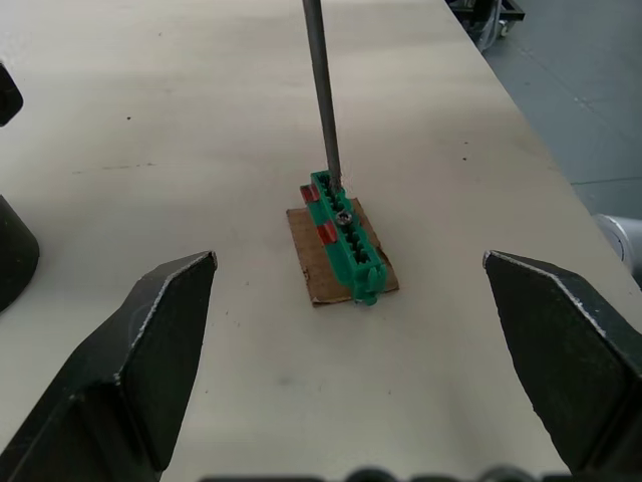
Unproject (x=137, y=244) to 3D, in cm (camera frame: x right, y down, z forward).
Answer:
(-6.5, 0.2, 13.9)

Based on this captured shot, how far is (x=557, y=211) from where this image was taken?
146 millimetres

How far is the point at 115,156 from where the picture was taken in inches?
6.75

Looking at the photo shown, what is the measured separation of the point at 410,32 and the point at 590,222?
172mm

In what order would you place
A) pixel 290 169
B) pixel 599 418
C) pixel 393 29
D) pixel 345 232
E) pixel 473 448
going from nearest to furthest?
1. pixel 599 418
2. pixel 473 448
3. pixel 345 232
4. pixel 290 169
5. pixel 393 29

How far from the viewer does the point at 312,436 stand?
0.321 ft

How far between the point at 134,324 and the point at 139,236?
0.086 meters

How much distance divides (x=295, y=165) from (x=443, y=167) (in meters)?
0.062

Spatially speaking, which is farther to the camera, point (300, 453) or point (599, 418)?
point (300, 453)

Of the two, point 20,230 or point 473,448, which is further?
point 20,230

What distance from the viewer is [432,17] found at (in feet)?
0.867

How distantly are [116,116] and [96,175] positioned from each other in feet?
0.146

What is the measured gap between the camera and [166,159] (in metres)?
0.169

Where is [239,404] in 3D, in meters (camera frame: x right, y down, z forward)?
(-0.021, 0.043, 0.102)

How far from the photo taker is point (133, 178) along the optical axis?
0.529 feet

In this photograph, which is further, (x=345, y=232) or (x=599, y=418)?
(x=345, y=232)

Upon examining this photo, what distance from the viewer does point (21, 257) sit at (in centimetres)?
12.0

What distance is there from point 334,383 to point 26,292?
0.103 m

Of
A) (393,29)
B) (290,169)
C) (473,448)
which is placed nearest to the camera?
(473,448)

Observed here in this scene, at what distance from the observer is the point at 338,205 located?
12.9cm

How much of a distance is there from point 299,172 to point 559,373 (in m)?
0.118

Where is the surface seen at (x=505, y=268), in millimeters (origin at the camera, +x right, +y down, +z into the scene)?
(42, 6, 90)

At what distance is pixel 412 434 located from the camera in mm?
98
